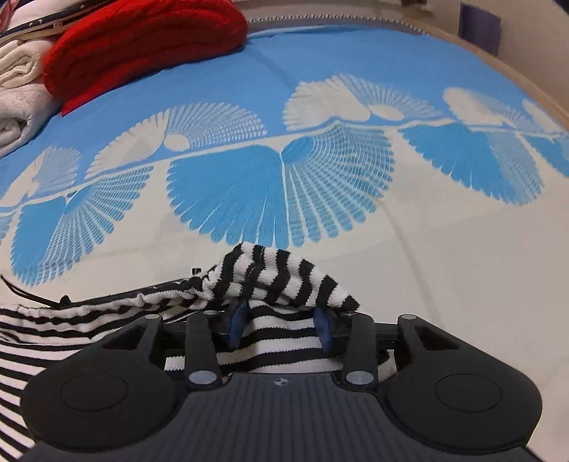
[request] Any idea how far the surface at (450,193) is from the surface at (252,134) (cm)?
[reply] 24.4 cm
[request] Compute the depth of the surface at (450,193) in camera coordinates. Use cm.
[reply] 24.0 cm
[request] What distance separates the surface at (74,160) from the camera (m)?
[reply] 0.344 m
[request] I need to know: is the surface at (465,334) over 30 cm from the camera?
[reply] no
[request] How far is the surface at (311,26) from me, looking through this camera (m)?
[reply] 0.712 m
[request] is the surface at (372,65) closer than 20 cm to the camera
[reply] no
